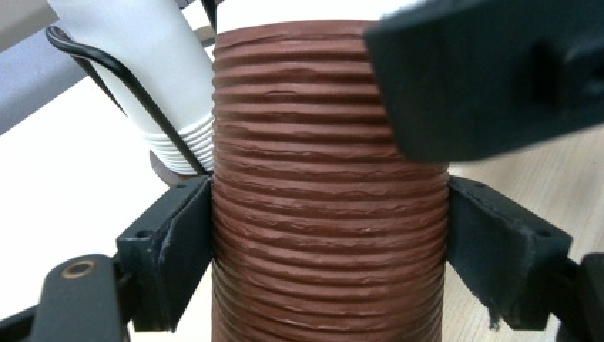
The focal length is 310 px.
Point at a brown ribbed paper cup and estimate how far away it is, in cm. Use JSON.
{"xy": [329, 208], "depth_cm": 6.4}
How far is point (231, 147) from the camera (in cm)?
7.2
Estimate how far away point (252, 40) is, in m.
0.065
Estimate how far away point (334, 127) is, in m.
0.062
